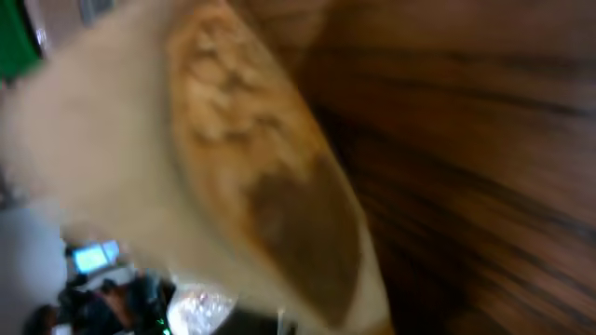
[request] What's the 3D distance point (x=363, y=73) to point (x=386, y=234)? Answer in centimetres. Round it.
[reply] About 4 centimetres.
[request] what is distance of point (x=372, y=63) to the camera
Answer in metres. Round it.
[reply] It's about 0.06 metres away.
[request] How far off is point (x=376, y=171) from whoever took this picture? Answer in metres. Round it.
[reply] Close to 0.07 metres.
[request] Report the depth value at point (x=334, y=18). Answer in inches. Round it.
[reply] The camera is 3 inches from point (x=334, y=18).
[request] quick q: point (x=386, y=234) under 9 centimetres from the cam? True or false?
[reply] True.
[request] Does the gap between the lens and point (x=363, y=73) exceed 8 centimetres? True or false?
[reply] False.
